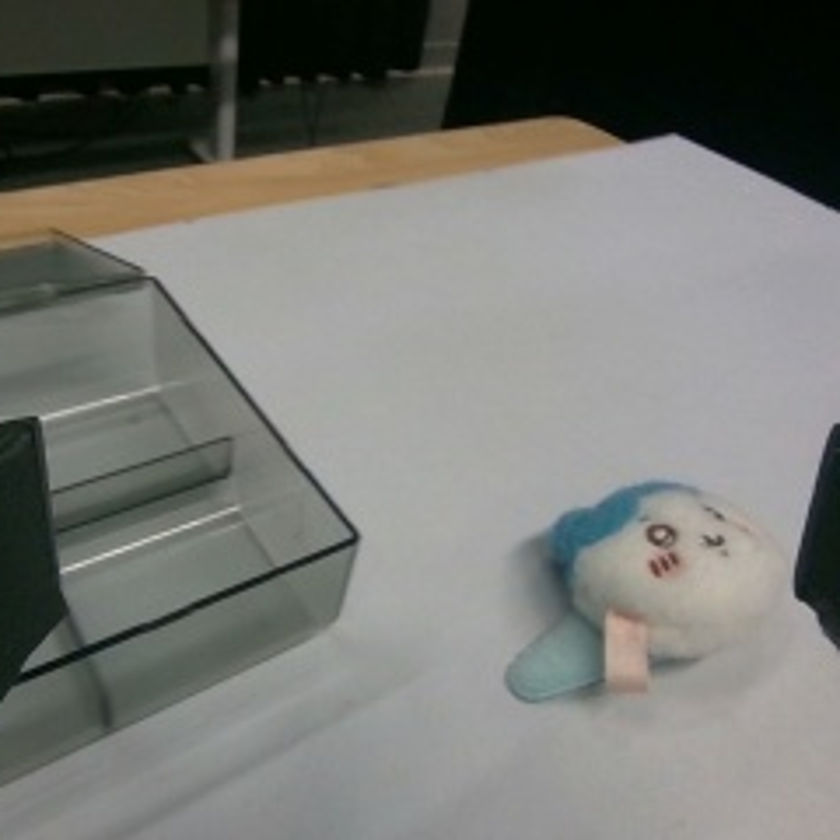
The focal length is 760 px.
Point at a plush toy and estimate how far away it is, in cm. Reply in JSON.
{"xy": [670, 565], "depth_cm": 20.0}
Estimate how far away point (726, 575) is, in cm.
20.0
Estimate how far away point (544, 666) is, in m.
0.21
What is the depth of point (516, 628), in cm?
21.7
